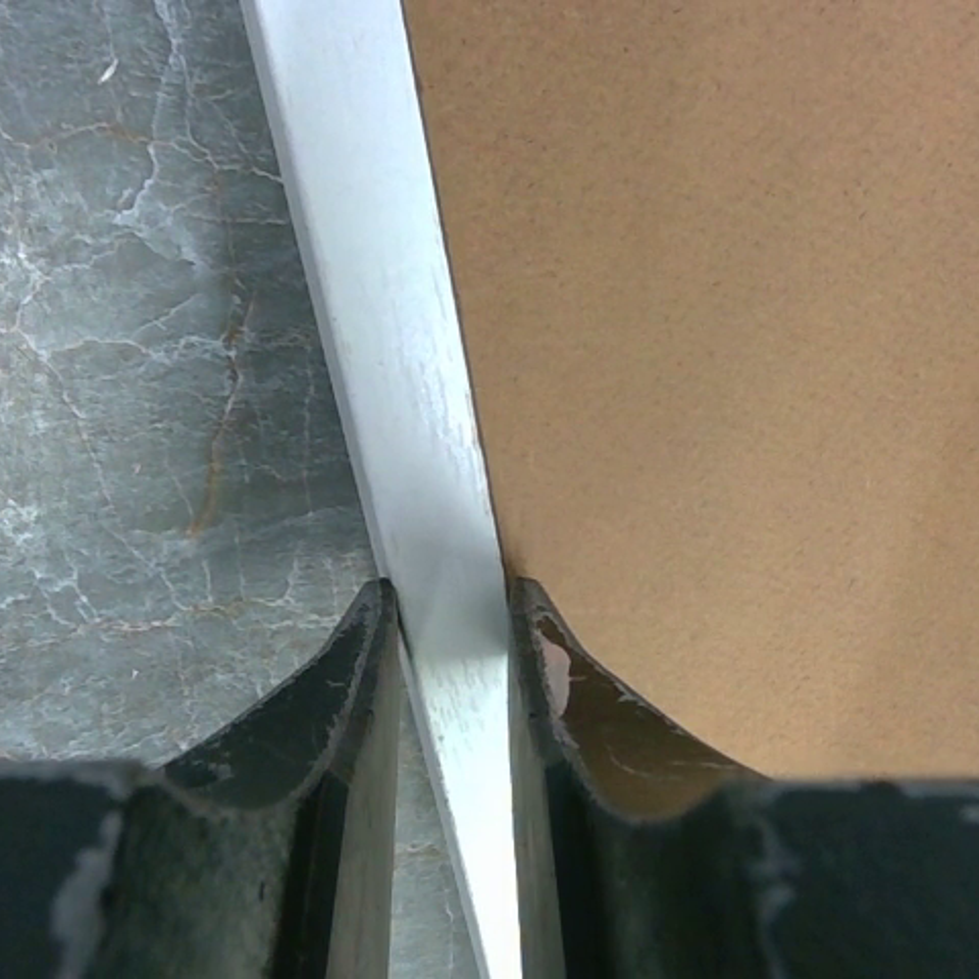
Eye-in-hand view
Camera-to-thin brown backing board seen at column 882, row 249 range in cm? Around 14.9 cm
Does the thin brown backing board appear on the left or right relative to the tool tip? Right
